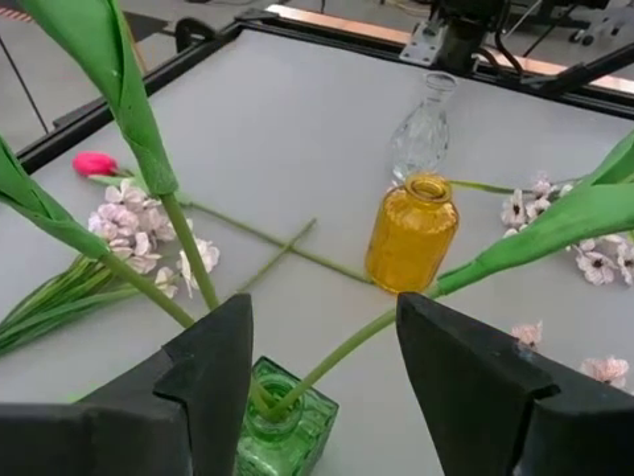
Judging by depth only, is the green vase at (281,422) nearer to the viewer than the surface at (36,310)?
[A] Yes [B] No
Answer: [A]
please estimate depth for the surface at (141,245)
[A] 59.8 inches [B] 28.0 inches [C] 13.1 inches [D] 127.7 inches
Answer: [C]
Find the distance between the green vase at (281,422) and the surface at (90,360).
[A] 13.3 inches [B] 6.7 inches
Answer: [B]
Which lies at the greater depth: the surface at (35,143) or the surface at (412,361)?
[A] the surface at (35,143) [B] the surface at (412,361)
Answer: [A]
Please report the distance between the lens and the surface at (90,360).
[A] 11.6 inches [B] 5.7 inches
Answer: [A]
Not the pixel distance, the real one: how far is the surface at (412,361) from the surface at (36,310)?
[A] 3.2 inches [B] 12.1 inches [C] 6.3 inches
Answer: [B]
